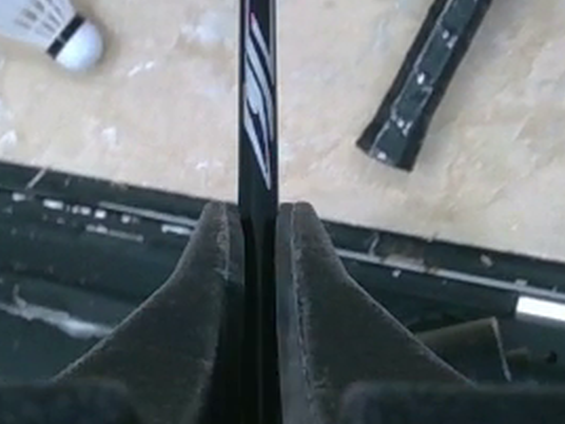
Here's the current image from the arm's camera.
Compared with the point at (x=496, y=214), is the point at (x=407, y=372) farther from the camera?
nope
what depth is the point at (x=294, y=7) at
The distance from the camera to the point at (x=294, y=7) comes out to 0.455 meters.
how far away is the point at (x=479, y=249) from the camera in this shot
The distance between the lens and the point at (x=479, y=249) is 0.463 meters.
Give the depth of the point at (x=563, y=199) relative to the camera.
Along the camera's viewing axis, the point at (x=563, y=199) is 0.452 meters out.
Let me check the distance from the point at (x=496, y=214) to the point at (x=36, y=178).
The segment joining the point at (x=496, y=214) and the point at (x=36, y=178) has a length of 0.241 meters.
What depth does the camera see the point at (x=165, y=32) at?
The point at (x=165, y=32) sits 0.467 meters from the camera.
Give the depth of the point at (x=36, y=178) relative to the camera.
The estimated depth of the point at (x=36, y=178) from the camera is 0.491 meters.
